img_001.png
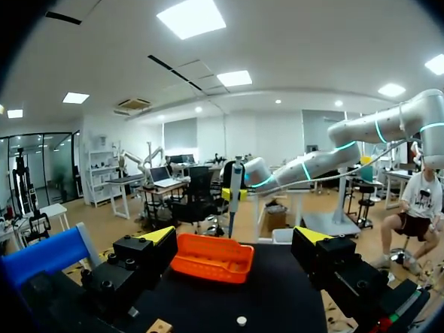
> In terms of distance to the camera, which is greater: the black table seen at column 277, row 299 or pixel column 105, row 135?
pixel column 105, row 135
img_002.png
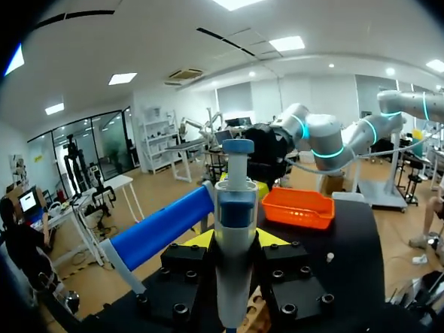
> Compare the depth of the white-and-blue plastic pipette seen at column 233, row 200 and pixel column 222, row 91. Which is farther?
pixel column 222, row 91
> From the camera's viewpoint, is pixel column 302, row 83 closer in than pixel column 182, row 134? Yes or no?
no
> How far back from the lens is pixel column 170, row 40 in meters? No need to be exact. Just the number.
1.8
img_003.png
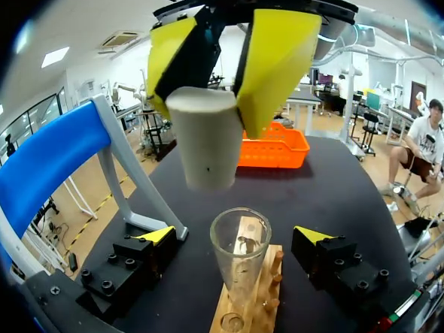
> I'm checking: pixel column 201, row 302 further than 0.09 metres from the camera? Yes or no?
yes
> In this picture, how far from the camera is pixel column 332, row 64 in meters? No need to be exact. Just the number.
3.3
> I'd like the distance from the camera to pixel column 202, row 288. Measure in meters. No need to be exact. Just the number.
0.2
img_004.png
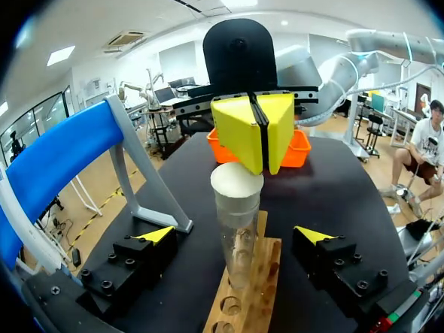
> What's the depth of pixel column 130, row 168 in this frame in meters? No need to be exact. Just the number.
2.2
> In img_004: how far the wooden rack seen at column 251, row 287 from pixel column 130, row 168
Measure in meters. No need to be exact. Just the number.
2.5
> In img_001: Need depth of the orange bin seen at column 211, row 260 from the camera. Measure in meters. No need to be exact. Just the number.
0.5
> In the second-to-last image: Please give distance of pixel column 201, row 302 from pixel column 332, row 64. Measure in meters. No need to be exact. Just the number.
5.8
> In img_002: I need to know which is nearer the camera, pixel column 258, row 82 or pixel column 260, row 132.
pixel column 260, row 132
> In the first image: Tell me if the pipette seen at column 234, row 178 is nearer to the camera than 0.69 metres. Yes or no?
yes
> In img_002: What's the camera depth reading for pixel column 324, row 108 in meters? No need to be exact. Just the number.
4.0
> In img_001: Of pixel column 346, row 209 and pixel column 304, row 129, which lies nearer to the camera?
pixel column 346, row 209
